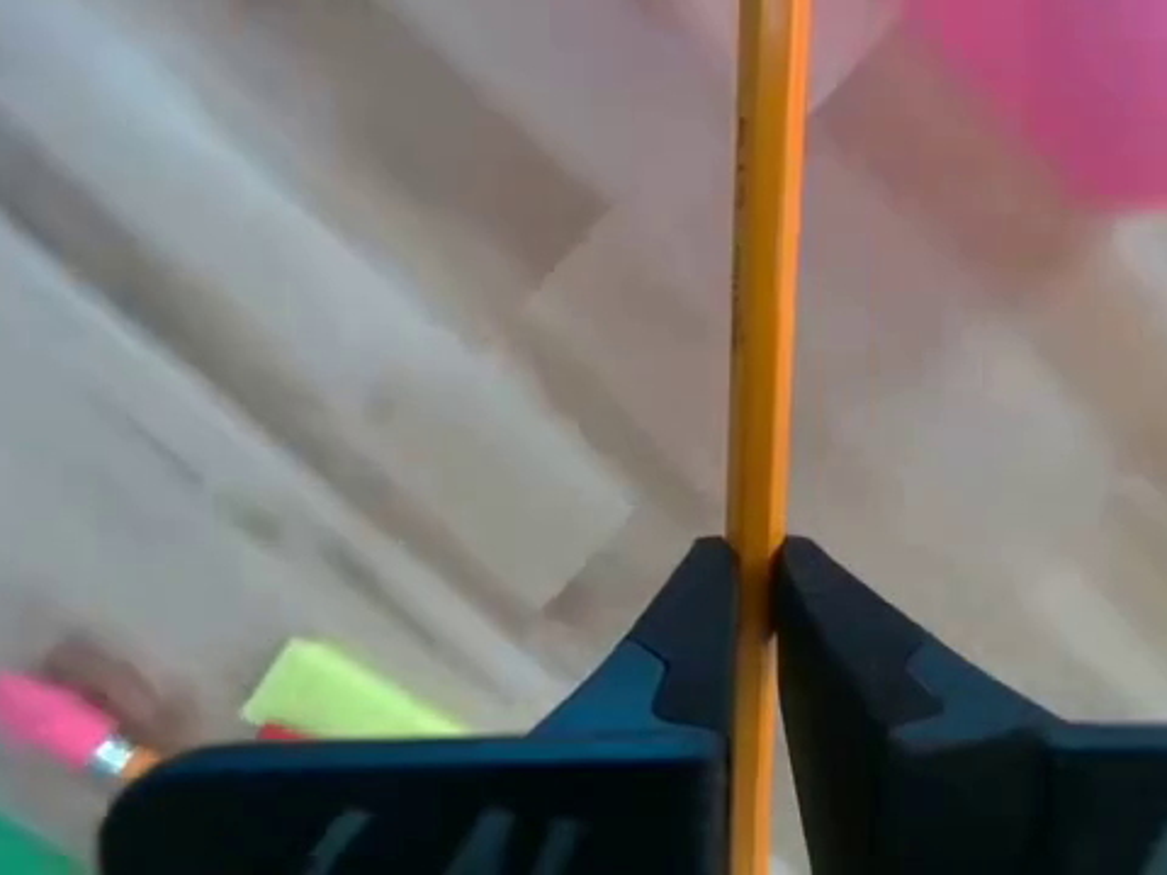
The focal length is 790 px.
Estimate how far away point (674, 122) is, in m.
0.173
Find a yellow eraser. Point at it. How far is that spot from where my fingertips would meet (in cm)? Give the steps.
Where the fingertips would meet: at (765, 576), depth: about 10.9 cm
Yellow eraser: at (322, 693), depth: about 17.2 cm
Forward = object depth - fingertip depth = 17.2 - 10.9 = 6.3 cm
Right of the fingertips: about -9.1 cm
Down from the fingertips: about 3.7 cm
Total distance = sqrt(forward^2 + right^2 + down^2) = sqrt(6.3^2 + (-9.1)^2 + 3.7^2) = 11.7 cm
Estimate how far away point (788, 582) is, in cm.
9.0
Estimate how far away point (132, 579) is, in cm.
16.7
